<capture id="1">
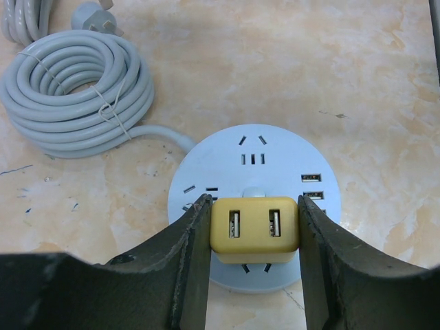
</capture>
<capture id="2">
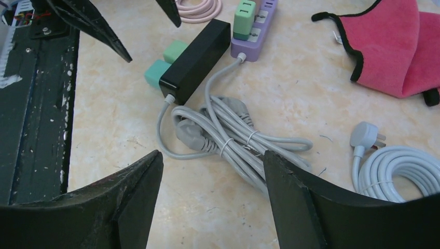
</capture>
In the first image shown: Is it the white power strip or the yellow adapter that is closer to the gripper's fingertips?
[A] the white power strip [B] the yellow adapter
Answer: [B]
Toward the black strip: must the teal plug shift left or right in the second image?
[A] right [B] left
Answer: [A]
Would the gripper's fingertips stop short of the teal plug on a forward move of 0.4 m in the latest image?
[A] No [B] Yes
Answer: [A]
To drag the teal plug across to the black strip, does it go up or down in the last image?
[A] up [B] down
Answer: [A]
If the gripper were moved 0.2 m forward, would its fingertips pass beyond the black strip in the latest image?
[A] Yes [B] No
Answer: [B]
